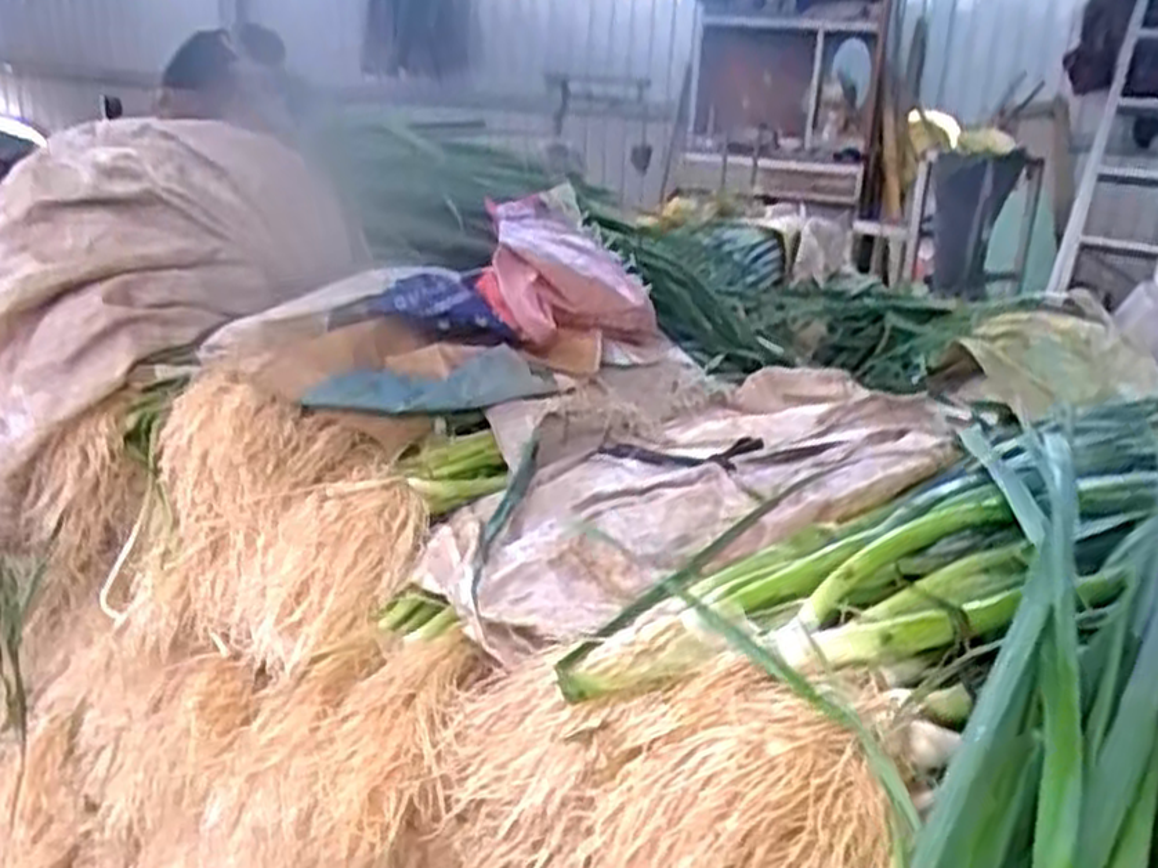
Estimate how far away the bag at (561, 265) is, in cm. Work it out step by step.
Edge pixels: (494, 286), (646, 287)
True span ≈ 13.7 cm
Apparent span = √((646 − 494)² + (287 − 286)²) = 152 px
Focal length ≈ 1060 px
Distance = focal length × true span ÷ apparent span = 1060 × 13.7 ÷ 152 = 95.5 cm
